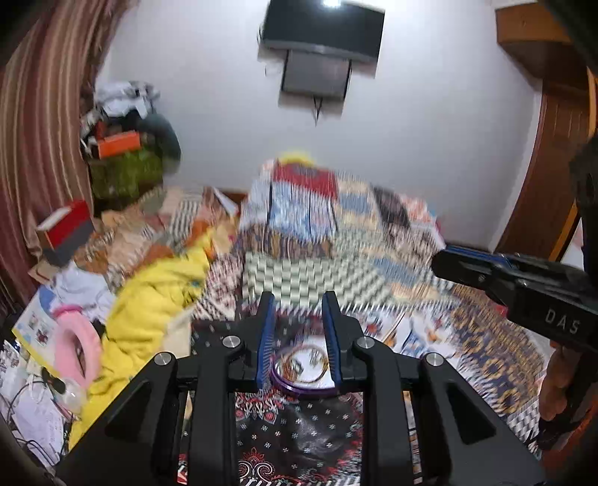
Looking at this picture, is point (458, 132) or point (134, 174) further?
point (458, 132)

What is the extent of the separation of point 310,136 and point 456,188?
125.6cm

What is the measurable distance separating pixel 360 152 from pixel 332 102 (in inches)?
15.43

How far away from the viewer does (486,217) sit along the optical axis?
166.7cm

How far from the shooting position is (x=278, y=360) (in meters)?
0.24

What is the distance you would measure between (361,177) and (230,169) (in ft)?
3.05

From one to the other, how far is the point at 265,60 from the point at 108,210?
145.8cm

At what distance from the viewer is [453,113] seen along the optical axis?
3.993ft

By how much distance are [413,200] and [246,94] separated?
1.19 m

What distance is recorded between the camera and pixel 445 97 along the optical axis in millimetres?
1157

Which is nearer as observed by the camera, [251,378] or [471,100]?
[251,378]

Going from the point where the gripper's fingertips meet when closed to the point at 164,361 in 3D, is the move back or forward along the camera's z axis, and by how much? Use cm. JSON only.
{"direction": "back", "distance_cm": 6.9}

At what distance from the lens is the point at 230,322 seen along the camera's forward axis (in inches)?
11.71

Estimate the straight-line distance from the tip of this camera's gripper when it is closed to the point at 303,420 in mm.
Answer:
174

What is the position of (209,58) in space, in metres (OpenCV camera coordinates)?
(-0.600, -1.205, 1.066)

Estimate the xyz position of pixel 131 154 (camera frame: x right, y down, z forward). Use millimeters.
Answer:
(-1013, -516, 1032)

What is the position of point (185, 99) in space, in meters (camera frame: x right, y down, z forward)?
(-0.789, -0.969, 1.213)

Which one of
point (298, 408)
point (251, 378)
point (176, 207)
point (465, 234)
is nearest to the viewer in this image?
point (251, 378)

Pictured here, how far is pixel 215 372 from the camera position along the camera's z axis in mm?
62

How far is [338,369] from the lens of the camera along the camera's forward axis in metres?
0.07

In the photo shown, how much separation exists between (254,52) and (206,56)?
0.33 m

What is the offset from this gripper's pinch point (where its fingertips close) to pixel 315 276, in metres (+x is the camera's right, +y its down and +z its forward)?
(0.027, 0.027, 0.267)

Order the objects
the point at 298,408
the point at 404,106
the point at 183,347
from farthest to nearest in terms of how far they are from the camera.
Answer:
the point at 404,106, the point at 183,347, the point at 298,408

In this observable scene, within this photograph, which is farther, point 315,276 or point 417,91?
point 417,91

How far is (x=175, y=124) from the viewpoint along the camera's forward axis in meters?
1.30

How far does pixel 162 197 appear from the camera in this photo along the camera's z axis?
933 millimetres

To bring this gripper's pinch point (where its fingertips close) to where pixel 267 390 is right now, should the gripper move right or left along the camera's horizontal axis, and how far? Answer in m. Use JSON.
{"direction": "left", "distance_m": 0.038}
